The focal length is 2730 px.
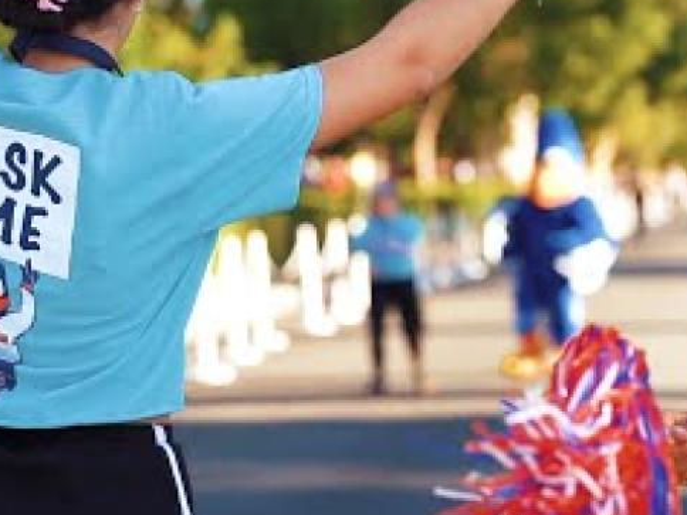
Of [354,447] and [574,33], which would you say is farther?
[574,33]

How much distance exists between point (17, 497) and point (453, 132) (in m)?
63.3

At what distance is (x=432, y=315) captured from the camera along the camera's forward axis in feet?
102

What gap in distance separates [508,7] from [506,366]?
27.4 ft

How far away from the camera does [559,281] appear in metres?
15.4

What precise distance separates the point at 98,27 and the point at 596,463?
1.22 metres

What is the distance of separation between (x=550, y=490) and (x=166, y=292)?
1.03m

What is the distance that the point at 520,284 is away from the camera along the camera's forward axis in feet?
51.7

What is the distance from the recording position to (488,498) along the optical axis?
426 cm

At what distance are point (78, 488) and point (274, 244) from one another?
127 ft

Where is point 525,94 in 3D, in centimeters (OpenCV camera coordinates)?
(400, -358, 5997)

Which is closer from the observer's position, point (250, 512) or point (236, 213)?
point (236, 213)

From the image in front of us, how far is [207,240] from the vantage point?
343 centimetres

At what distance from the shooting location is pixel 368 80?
3355mm

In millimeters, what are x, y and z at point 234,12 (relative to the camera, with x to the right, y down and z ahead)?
(-2043, -4621, 51340)

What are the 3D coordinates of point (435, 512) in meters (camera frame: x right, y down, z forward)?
(0.42, 1.17, 12.55)

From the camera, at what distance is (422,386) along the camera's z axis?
64.8 ft

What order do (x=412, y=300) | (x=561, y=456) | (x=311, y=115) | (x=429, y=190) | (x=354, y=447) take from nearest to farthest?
(x=311, y=115)
(x=561, y=456)
(x=354, y=447)
(x=412, y=300)
(x=429, y=190)

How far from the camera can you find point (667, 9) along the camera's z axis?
6364 centimetres

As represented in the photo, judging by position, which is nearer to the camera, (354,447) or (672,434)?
(672,434)

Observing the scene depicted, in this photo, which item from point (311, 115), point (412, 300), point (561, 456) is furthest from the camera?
point (412, 300)

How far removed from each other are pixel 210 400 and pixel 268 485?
5406 mm

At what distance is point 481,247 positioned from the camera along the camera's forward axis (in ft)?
165
